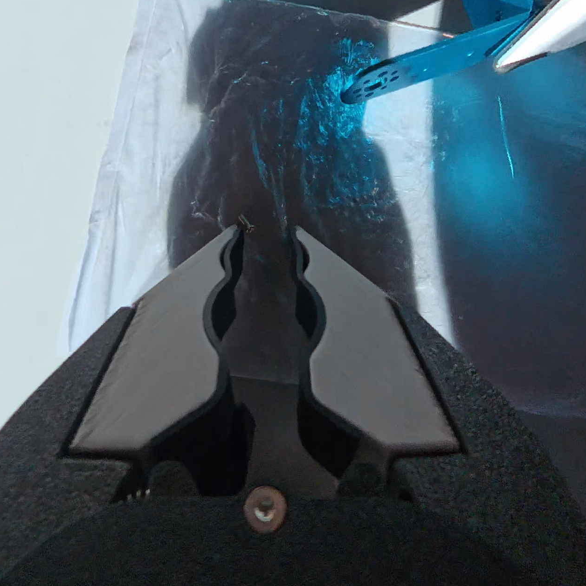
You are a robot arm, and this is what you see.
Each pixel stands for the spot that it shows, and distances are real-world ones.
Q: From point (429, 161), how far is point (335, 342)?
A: Roughly 123 mm.
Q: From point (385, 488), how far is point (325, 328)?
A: Roughly 35 mm.
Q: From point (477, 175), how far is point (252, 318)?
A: Roughly 122 mm.
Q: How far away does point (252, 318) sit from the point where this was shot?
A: It's 150 mm away.
